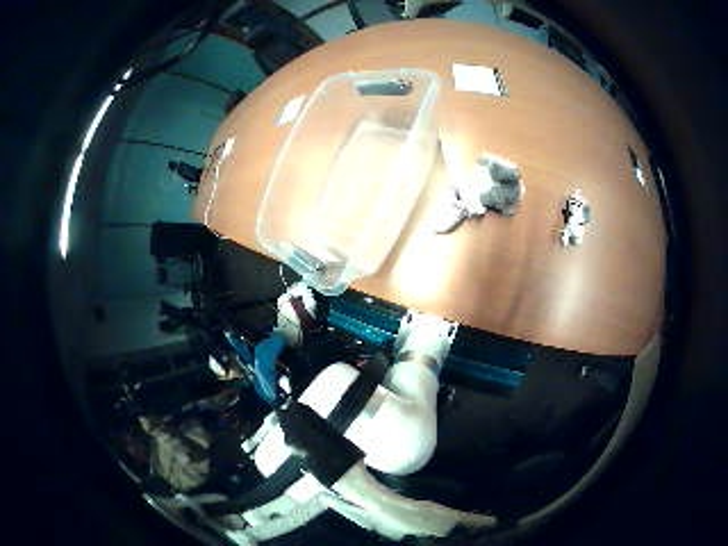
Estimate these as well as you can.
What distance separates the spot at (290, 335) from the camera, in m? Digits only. 1.199
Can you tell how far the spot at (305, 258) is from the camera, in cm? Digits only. 34.8
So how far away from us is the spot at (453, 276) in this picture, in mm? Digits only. 350
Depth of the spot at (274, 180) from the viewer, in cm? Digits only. 35.2
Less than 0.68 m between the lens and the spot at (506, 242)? Yes.
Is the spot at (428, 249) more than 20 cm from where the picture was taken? Yes.
